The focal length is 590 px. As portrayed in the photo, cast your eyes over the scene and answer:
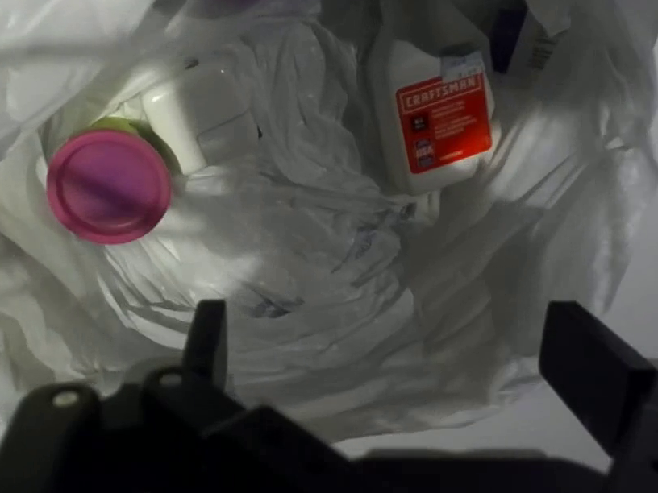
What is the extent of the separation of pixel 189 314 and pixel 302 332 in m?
0.066

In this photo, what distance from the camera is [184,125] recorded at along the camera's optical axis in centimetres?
26.5

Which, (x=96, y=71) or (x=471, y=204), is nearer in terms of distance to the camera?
(x=96, y=71)

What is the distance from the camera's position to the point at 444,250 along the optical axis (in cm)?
33.5

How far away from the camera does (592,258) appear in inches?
11.43

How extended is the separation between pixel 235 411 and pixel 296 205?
22.8cm

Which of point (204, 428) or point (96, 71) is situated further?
point (96, 71)

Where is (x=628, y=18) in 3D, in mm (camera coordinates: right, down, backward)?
(116, -89, -241)

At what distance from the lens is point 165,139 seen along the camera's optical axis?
26.6 centimetres

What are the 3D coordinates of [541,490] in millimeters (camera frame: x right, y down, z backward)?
(32, 37, -92)

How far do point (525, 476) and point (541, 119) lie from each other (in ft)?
0.760

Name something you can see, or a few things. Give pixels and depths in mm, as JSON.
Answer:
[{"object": "red label", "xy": [442, 124], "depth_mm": 295}, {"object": "partly hidden dark box", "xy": [510, 39], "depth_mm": 293}, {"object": "white plastic bag", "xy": [15, 51], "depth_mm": 202}, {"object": "small white container", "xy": [205, 115], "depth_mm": 266}, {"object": "pink-lidded container", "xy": [109, 185], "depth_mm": 243}]

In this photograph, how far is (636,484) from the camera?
8.4cm

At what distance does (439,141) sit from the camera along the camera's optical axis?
29.8 cm

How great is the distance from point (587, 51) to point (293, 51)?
13.1 centimetres

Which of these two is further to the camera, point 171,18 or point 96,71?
point 171,18

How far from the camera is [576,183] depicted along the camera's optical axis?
28.9cm

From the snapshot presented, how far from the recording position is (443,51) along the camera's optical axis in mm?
281
